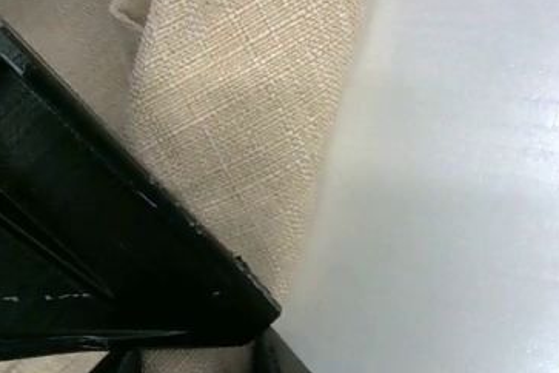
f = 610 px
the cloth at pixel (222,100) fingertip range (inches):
2.3
